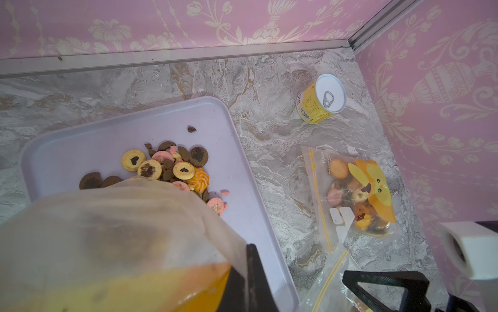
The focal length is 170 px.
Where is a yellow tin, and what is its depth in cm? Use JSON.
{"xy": [320, 101], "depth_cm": 32.3}
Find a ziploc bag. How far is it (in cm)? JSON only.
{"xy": [350, 189], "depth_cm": 35.2}
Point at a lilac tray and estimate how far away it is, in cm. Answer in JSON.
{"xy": [71, 152], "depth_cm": 22.8}
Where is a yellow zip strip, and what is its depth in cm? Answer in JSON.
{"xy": [312, 157], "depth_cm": 34.9}
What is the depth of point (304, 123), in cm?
37.6
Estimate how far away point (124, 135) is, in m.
0.252
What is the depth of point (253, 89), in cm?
34.9
